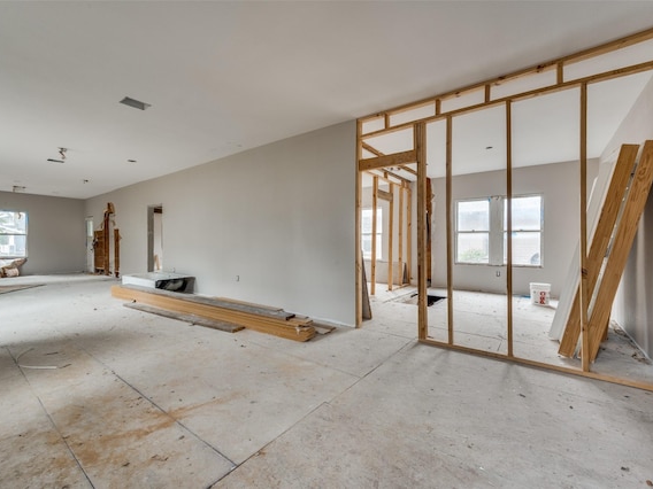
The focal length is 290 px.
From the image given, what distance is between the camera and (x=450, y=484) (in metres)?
1.44

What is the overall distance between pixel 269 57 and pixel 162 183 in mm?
6089

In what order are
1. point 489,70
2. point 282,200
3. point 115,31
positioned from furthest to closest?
point 282,200, point 489,70, point 115,31

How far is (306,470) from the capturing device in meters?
1.53

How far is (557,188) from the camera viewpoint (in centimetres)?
608

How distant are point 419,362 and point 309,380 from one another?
1.15 m

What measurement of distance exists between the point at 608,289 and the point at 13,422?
16.0 ft

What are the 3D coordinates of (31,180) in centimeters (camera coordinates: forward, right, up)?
(790, -819, 177)

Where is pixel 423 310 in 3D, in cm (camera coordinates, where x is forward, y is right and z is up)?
(350, 116, -80)

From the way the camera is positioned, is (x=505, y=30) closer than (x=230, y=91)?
Yes

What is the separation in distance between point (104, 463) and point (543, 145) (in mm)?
6697

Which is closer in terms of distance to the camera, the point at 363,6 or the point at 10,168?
the point at 363,6

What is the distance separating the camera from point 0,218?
9.46m

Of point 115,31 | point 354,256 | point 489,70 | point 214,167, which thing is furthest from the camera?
point 214,167

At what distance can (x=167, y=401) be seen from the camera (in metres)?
2.18

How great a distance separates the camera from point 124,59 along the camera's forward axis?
2.68 m

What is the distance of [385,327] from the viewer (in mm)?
4086

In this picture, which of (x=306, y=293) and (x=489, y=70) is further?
(x=306, y=293)

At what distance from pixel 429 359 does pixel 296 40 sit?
10.6ft

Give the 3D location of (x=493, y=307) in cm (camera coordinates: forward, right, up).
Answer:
(529, 303, -114)

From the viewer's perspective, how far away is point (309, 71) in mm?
2910

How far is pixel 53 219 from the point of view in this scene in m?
10.4

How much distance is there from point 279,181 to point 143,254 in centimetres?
583
